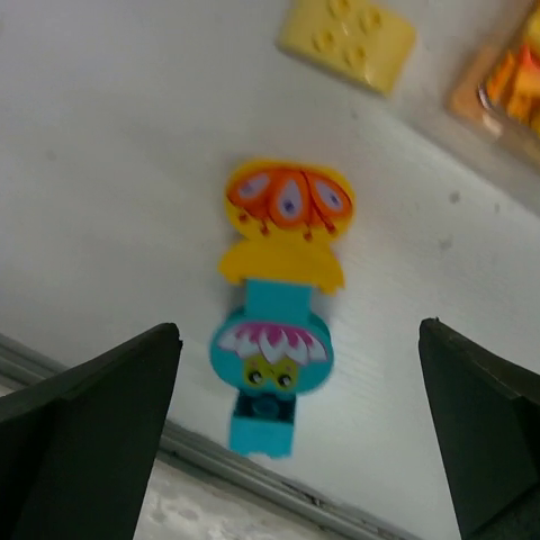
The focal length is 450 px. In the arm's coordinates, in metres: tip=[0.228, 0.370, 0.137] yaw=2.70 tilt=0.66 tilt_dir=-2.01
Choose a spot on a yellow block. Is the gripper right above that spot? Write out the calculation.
Yellow block: at (258, 259)
Where the gripper would land: (304, 280)
Offset right in the image ≈ -0.022 m
Offset up in the image ≈ 0.012 m
Image right, in the arm's axes = (cos(yaw), sin(yaw)) = (cos(2.70), sin(2.70)) = (-0.904, 0.427)
Image up, in the arm's axes = (-sin(yaw), cos(yaw)) = (-0.427, -0.904)
Move = offset right * image right + offset up * image up = -0.022 * (-0.904, 0.427) + 0.012 * (-0.427, -0.904) = (0.015, -0.020) m
Target = tip + move = (0.228, 0.370) + (0.015, -0.020) = (0.243, 0.350) m
Distance to move = sqrt(0.015^2 + (-0.020)^2) = 0.025 m
Lined up (within 0.02 m)? 0.025 >= 0.02, so no
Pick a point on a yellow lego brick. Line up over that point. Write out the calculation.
Yellow lego brick: at (360, 39)
Where the gripper would land: (304, 280)
Offset right in the image ≈ 0.028 m
Offset up in the image ≈ 0.113 m
Image right, in the arm's axes = (cos(yaw), sin(yaw)) = (cos(2.70), sin(2.70)) = (-0.904, 0.427)
Image up, in the arm's axes = (-sin(yaw), cos(yaw)) = (-0.427, -0.904)
Move = offset right * image right + offset up * image up = 0.028 * (-0.904, 0.427) + 0.113 * (-0.427, -0.904) = (-0.074, -0.090) m
Target = tip + move = (0.228, 0.370) + (-0.074, -0.090) = (0.154, 0.280) m
Distance to move = sqrt((-0.074)^2 + (-0.090)^2) = 0.117 m
Lined up before moving (within 0.02 m)? 0.117 >= 0.02, so no
